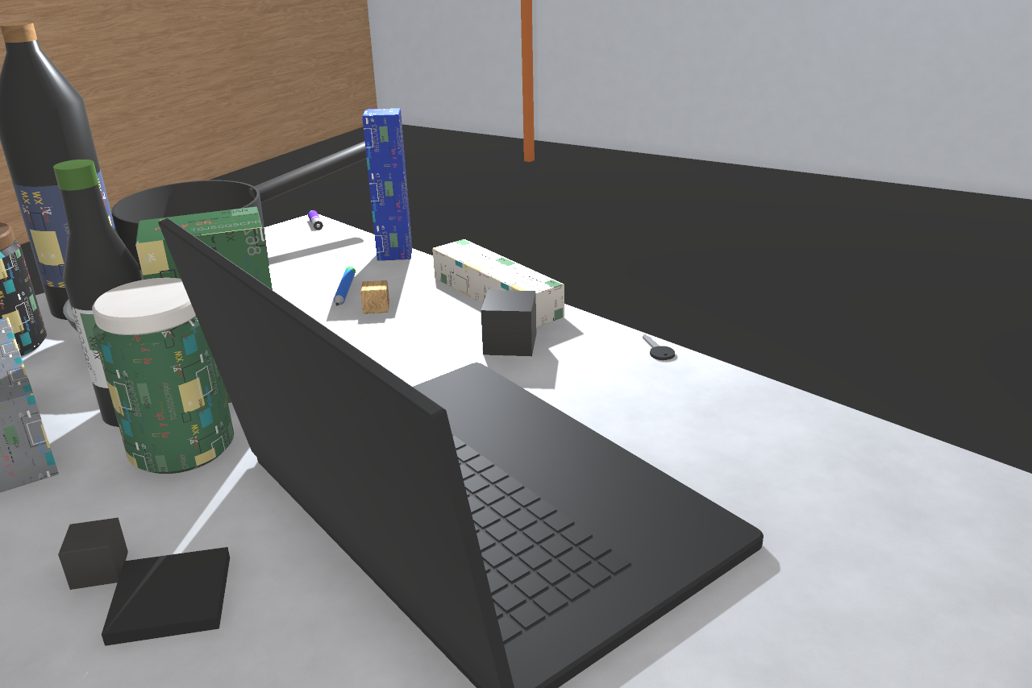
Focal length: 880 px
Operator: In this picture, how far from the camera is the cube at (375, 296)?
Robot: Approx. 98.2 cm.
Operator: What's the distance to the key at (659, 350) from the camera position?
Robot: Approx. 88.9 cm.
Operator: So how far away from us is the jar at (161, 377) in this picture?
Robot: Approx. 68.0 cm.
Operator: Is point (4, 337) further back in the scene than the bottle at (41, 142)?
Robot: No.
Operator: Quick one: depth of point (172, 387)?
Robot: Approx. 68.6 cm.
